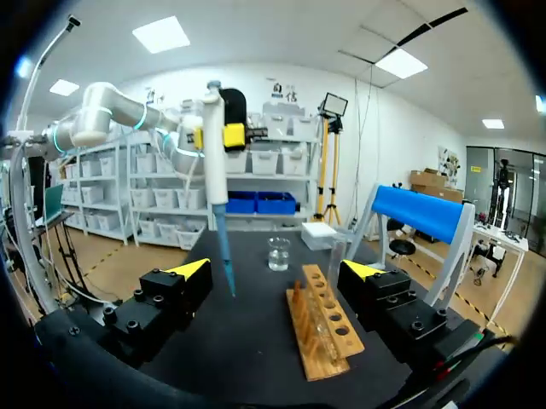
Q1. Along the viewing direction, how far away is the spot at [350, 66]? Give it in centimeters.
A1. I'd say 196.4 centimeters.

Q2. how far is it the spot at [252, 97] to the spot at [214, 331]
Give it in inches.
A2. The distance is about 100.8 inches.

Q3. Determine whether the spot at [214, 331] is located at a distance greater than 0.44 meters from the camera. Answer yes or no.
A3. No.

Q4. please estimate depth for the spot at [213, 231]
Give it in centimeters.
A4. I'd estimate 77.7 centimeters.

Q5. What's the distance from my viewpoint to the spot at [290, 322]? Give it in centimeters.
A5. The spot at [290, 322] sits about 30.2 centimeters away.

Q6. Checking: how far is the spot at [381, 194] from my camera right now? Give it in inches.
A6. Its depth is about 15.8 inches.

